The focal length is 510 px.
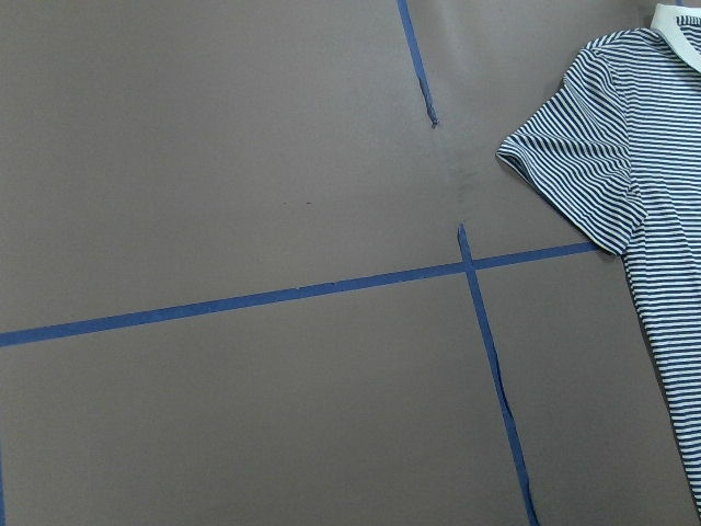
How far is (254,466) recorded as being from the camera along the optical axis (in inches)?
15.75

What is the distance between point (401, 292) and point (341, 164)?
0.434 feet

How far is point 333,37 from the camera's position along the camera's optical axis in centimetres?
51.3

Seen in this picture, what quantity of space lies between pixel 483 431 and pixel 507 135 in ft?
0.989

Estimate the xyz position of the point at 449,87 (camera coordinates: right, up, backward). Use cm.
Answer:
(10.3, 18.8, -53.4)

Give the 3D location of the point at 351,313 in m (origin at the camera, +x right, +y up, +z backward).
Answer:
(0.000, -0.042, -0.448)

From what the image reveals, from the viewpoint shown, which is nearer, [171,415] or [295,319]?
[171,415]

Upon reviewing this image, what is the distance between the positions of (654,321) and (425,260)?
25.4cm

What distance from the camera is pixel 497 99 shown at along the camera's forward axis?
547 millimetres

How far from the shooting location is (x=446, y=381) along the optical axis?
45.5 centimetres

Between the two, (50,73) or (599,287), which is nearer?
(50,73)

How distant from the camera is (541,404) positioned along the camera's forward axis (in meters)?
0.473

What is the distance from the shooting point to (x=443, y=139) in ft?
1.695

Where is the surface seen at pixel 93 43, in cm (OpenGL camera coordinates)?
(-22.7, 19.7, -44.9)

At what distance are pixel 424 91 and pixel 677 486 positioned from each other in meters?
0.460

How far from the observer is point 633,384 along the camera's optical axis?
0.502 metres

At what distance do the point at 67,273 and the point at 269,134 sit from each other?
208mm

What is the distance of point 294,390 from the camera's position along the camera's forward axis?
1.381 feet

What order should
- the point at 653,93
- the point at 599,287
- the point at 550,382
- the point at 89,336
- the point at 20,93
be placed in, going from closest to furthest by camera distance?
1. the point at 89,336
2. the point at 20,93
3. the point at 550,382
4. the point at 599,287
5. the point at 653,93

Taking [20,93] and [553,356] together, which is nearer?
[20,93]

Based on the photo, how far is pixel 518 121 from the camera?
0.548 metres

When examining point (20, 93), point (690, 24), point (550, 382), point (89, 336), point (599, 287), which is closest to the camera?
point (89, 336)

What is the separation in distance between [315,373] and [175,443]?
4.75 inches
